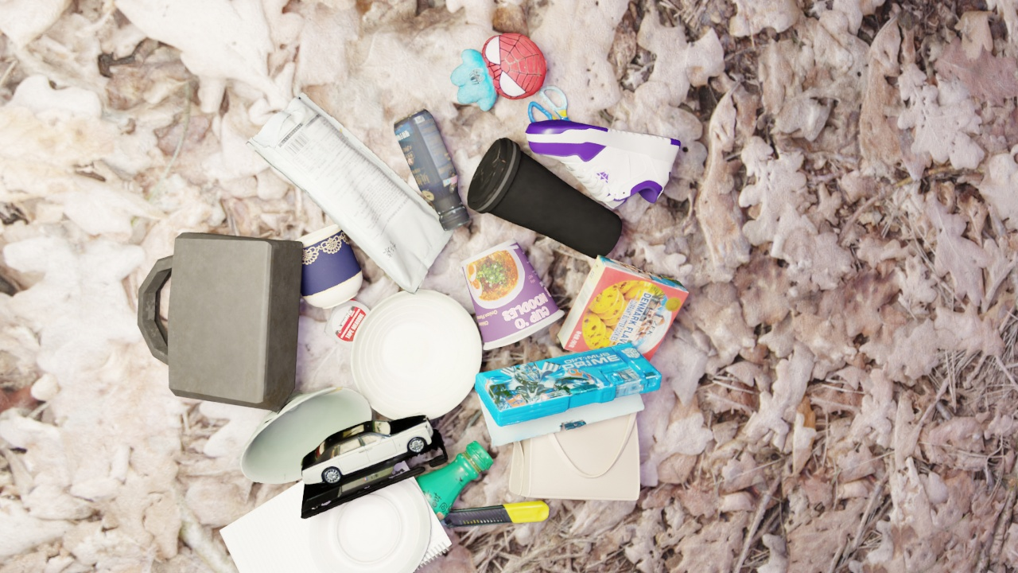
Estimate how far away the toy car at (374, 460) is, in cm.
92.0
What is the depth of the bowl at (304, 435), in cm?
93.2
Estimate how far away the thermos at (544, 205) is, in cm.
101.2
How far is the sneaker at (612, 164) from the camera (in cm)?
103.4
